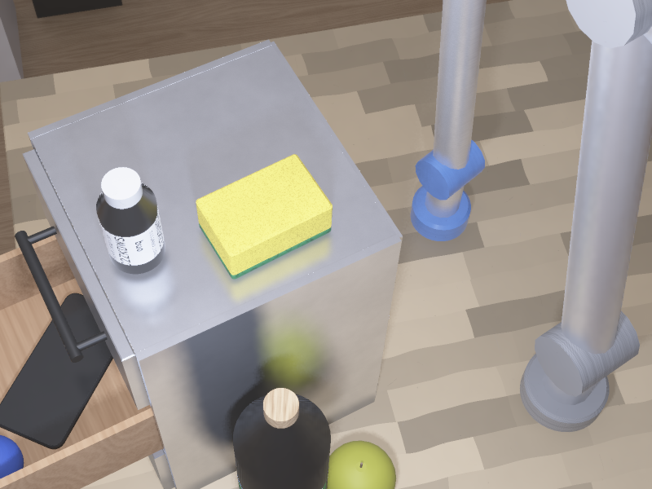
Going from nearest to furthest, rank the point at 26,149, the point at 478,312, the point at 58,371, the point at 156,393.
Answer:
1. the point at 156,393
2. the point at 58,371
3. the point at 478,312
4. the point at 26,149

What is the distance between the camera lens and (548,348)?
1.12m

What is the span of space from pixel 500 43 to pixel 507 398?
1.759 feet

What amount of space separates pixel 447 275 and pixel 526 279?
0.10 m

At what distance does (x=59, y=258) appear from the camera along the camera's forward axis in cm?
111.9

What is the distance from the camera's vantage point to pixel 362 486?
3.657 feet

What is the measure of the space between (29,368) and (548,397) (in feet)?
1.85

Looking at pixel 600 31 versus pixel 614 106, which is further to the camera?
pixel 614 106

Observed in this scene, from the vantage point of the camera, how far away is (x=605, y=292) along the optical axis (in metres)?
1.02

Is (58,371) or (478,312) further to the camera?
(478,312)

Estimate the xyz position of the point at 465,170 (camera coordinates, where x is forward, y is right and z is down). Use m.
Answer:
(1.245, 0.161, -0.085)

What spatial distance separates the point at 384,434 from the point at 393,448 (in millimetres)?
19

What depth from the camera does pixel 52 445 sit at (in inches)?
41.66

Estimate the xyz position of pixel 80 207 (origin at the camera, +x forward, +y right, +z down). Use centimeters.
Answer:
(93.4, -21.3, -3.2)

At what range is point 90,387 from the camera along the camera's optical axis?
3.576 ft

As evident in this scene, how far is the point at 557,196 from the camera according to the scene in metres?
1.39

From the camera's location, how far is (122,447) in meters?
1.02
